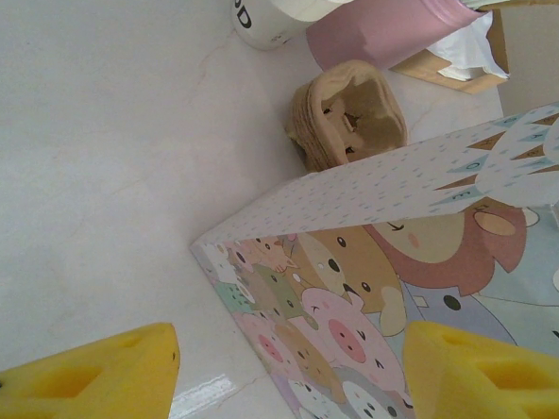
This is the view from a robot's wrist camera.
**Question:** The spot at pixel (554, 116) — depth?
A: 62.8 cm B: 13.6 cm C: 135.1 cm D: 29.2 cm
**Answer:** B: 13.6 cm

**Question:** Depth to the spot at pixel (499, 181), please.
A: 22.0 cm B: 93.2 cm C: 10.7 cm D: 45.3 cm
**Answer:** C: 10.7 cm

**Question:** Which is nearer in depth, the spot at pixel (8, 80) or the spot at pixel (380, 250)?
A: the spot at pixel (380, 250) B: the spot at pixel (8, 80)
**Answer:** A: the spot at pixel (380, 250)

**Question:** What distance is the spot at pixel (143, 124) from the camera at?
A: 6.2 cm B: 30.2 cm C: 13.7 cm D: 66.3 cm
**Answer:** B: 30.2 cm

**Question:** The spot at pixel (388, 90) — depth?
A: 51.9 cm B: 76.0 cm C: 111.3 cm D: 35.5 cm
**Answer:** D: 35.5 cm

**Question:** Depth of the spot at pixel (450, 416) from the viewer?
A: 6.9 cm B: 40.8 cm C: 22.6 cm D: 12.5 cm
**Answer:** A: 6.9 cm

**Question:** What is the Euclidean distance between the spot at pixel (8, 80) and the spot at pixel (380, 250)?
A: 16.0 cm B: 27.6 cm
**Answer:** B: 27.6 cm

